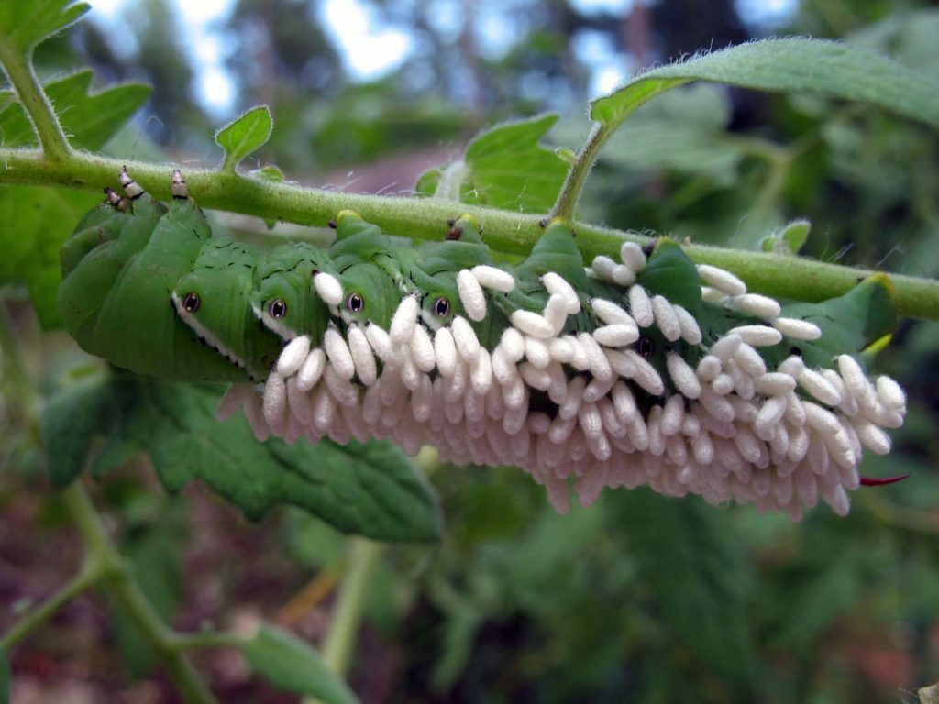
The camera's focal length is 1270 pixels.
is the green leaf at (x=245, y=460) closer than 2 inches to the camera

no

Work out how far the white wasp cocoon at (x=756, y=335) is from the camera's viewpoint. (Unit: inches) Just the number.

3.7

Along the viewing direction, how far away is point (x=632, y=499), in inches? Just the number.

5.5

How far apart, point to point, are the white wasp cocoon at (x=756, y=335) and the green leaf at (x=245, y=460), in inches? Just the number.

1.7

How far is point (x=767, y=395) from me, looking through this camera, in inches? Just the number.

3.7

